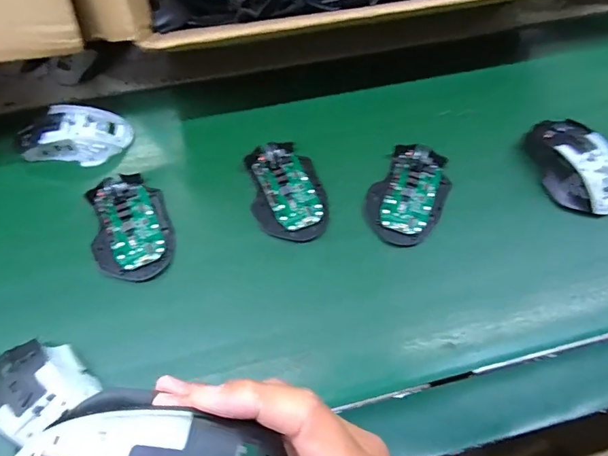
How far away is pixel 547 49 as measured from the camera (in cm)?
58.7

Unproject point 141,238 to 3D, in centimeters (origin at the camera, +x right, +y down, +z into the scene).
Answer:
(-15.6, 1.1, 42.1)

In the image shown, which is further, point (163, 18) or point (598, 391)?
point (163, 18)

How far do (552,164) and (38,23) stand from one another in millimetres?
518

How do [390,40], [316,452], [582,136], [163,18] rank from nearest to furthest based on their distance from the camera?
1. [316,452]
2. [582,136]
3. [163,18]
4. [390,40]

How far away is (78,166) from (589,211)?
0.533m

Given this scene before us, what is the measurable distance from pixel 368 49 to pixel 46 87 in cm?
40.1

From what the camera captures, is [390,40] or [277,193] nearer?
[277,193]

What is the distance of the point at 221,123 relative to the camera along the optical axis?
20.24 inches

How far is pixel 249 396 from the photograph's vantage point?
0.168 m

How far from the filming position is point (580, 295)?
0.412 m

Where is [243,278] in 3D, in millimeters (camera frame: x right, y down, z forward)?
(-60, 51, 434)

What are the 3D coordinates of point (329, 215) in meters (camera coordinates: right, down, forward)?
(0.026, -0.013, 0.438)

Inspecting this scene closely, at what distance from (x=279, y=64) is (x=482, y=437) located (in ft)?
1.580

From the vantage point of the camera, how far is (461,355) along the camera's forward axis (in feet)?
1.246

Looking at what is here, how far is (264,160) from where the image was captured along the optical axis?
44.8 centimetres

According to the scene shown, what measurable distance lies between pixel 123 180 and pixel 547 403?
0.436 m

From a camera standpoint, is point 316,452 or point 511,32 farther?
point 511,32

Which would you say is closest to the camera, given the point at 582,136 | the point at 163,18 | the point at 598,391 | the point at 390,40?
the point at 598,391

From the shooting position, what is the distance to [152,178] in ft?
1.513

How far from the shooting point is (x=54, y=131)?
1.477ft

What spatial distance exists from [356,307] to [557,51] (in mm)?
469

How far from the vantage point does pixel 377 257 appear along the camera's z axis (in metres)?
0.425
